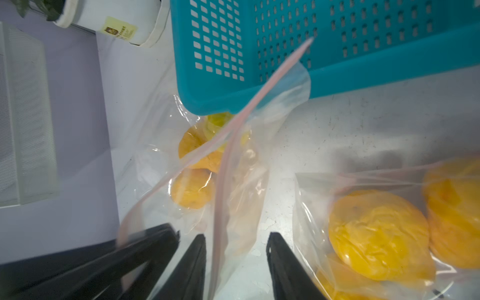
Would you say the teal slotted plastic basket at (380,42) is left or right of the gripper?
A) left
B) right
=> B) right
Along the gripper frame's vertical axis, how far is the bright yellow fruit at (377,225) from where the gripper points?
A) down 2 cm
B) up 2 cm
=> A) down 2 cm
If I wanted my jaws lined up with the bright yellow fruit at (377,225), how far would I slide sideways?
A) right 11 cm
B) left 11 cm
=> A) right 11 cm
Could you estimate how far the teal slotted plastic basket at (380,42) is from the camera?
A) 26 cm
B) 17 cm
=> B) 17 cm
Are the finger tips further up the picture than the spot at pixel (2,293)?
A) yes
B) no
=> A) yes
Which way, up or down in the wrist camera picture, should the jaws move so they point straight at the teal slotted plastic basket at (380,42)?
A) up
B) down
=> A) up
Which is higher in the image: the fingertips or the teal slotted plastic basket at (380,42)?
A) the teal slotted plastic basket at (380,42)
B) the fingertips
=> A) the teal slotted plastic basket at (380,42)
